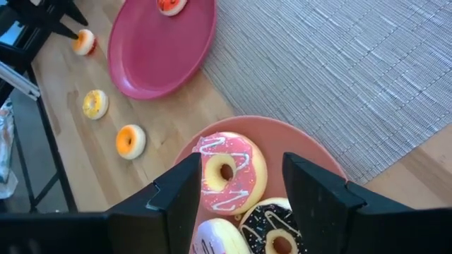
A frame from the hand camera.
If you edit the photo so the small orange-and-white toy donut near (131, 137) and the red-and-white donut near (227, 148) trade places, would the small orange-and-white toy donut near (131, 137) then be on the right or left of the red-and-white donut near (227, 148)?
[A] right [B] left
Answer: A
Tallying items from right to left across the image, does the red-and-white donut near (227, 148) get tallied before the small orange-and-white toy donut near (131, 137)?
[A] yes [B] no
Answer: A
